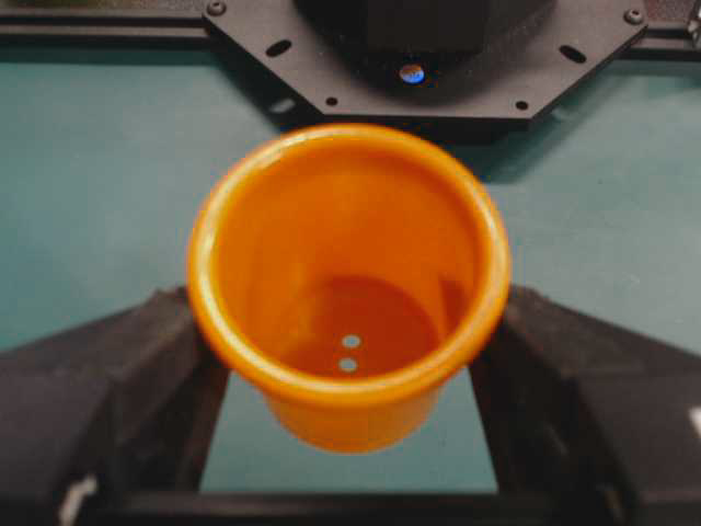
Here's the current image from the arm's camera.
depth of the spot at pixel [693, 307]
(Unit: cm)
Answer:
22.9 centimeters.
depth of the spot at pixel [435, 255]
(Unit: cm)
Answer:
14.3 centimeters.
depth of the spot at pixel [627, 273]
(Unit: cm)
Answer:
23.5 centimeters.
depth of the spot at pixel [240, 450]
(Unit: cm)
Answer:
21.0 centimeters.
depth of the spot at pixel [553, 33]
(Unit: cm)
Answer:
25.9 centimeters.
